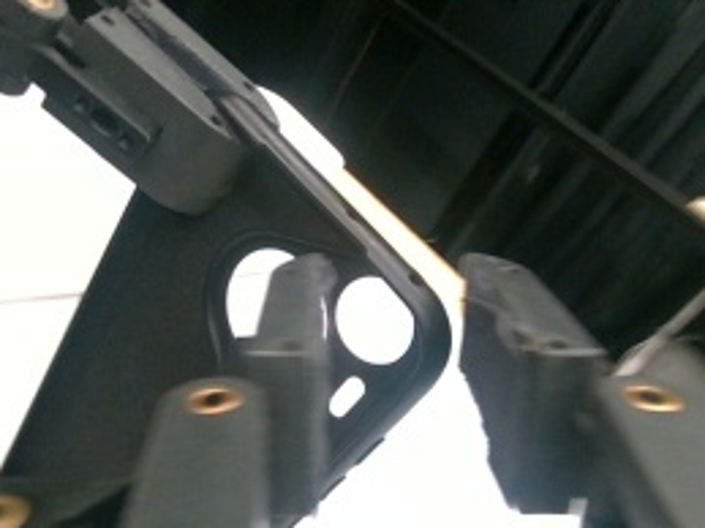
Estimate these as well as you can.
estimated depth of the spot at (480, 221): 161.6 centimetres
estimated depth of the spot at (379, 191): 175.4 centimetres
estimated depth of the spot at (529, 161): 150.7 centimetres
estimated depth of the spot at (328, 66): 146.8 centimetres
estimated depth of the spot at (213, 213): 12.8 centimetres
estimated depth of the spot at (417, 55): 156.0 centimetres
